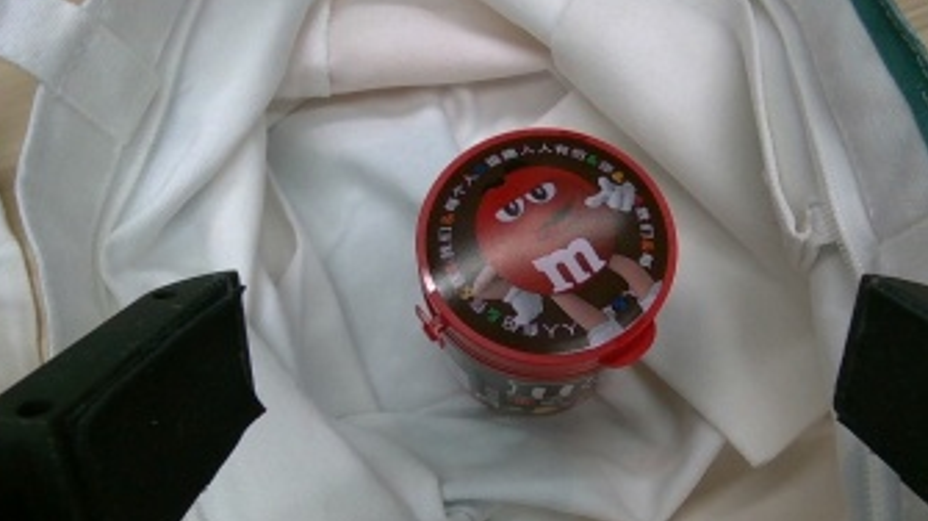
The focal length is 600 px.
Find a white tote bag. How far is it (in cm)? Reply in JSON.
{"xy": [267, 95], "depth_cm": 20.6}
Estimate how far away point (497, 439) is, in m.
0.195
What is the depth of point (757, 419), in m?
0.182
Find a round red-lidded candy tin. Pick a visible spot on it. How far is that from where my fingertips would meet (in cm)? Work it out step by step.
Where the fingertips would meet: pixel (552, 333), depth ≈ 11.4 cm
Round red-lidded candy tin: pixel (544, 231), depth ≈ 14.7 cm
Ahead = object depth − fingertip depth = 14.7 − 11.4 = 3.3 cm
Right of the fingertips ≈ 0.1 cm
Down from the fingertips ≈ -2.3 cm
Straight-line distance = √(ahead² + right² + down²) = √(3.3² + 0.1² + (-2.3)²) = 4.0 cm
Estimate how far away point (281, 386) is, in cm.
17.3
